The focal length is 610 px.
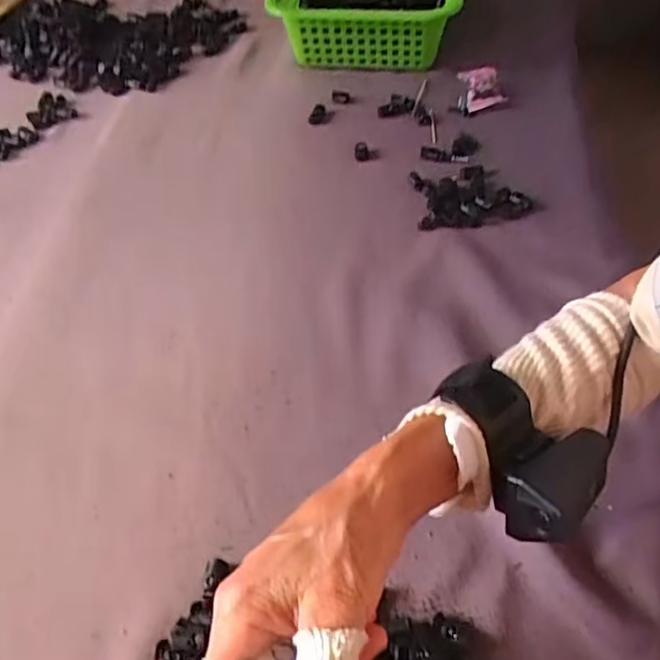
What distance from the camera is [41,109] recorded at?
750mm

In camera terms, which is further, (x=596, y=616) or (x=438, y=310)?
(x=438, y=310)

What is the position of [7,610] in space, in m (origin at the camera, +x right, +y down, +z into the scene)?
(-0.200, 0.175, 0.373)

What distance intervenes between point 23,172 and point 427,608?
1.997 feet

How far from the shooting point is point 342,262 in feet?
1.944

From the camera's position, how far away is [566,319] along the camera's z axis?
347 millimetres

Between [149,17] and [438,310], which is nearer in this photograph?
[438,310]

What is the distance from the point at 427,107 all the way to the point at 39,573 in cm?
60.1

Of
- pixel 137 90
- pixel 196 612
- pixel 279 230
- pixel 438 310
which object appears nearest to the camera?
pixel 196 612

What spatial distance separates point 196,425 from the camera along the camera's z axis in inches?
17.83

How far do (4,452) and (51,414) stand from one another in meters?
0.042

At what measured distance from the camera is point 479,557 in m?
0.376

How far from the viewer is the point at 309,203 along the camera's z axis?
63.8 cm

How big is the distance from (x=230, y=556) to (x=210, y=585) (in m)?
0.023

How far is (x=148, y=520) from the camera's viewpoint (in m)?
0.412

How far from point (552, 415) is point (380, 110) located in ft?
1.540

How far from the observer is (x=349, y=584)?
0.226m

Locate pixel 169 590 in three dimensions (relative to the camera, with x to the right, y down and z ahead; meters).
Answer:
(-0.101, 0.163, 0.374)

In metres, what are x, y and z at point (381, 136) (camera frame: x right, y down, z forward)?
(0.056, -0.205, 0.673)

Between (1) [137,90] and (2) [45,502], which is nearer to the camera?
(2) [45,502]

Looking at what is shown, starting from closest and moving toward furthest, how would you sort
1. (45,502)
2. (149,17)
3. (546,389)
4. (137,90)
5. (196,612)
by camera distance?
(546,389) → (196,612) → (45,502) → (137,90) → (149,17)

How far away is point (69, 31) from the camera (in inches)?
32.42

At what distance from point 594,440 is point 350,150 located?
45.0 cm
